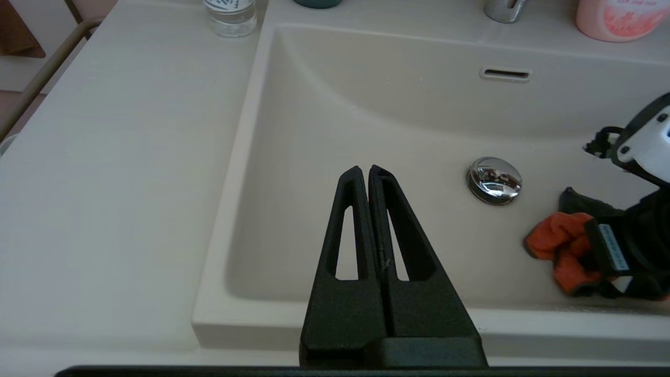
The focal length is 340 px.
> What would you say the width of the chrome drain plug at <494, 180> is? Report lengths in centimetres. Round it. Return JSON.
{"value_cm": 7}
> depth of the chrome drain plug at <494, 180>
Report lengths in centimetres. Round it. Return JSON.
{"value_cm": 43}
> i need the depth for the towel at <557, 241>
Report lengths in centimetres. Round it. Return JSON.
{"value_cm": 37}
> Estimate the real-world distance between the chrome drain plug at <494, 180> and the towel at <557, 241>. Report lengths in centimetres. Round it. Return JSON.
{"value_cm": 10}
